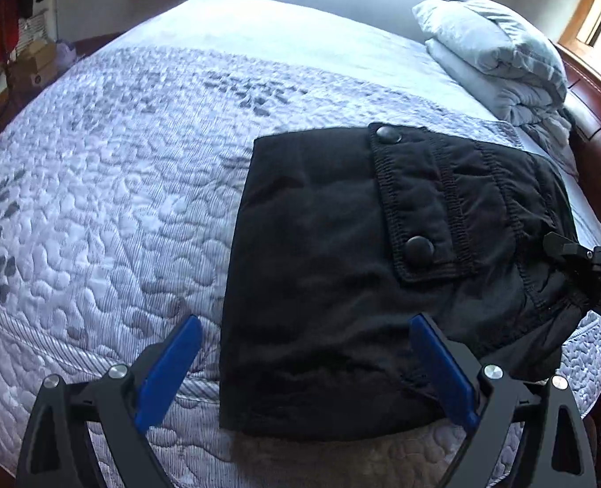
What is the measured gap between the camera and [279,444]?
0.478 ft

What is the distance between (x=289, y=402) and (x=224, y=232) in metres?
0.142

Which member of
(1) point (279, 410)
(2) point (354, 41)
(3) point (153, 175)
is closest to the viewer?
(1) point (279, 410)

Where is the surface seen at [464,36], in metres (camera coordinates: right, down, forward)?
(0.625, -0.802, 0.669)

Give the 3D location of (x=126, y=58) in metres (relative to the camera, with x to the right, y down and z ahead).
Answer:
(-0.376, -0.397, 0.387)

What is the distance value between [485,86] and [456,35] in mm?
259

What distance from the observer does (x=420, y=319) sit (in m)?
0.103

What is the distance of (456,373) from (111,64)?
26.47 inches

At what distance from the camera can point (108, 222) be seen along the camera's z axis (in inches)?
7.65

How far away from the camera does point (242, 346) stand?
0.466 ft

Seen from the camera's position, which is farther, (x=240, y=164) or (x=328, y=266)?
(x=240, y=164)

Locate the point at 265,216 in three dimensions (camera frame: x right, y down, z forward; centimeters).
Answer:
(-2.3, -1.8, 17.5)

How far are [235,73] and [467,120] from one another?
23.39 inches

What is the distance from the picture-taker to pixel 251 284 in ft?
0.518

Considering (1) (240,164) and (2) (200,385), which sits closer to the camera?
(2) (200,385)

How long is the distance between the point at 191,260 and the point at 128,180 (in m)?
0.117

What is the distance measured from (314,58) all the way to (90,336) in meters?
0.700

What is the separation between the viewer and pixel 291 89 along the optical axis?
0.413 meters

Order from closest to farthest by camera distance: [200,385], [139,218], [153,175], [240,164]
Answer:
[200,385], [139,218], [153,175], [240,164]

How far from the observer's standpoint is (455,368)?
2.85 inches

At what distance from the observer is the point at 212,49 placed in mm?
477

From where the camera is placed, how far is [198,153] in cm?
26.4

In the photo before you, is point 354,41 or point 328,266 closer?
point 328,266
